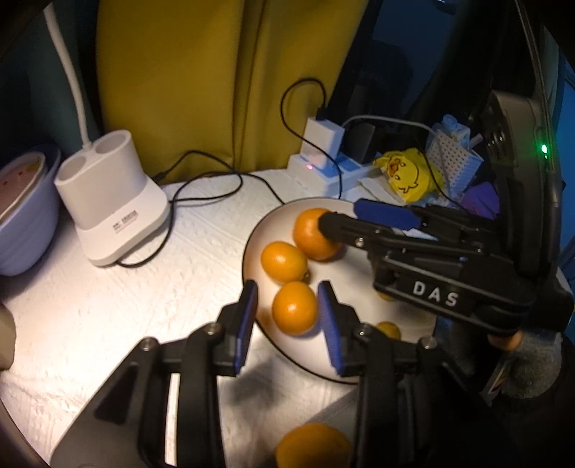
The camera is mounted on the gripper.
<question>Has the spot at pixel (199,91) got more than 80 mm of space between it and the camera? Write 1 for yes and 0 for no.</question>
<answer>1</answer>
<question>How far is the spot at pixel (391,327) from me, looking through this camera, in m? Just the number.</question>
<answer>0.140</answer>
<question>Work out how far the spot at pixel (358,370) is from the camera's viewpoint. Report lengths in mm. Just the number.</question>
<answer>65</answer>
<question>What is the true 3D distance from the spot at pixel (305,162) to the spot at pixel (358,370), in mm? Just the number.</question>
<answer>260</answer>
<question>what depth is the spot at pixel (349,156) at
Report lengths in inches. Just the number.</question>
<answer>12.5</answer>
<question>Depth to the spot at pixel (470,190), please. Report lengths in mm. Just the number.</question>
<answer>347</answer>
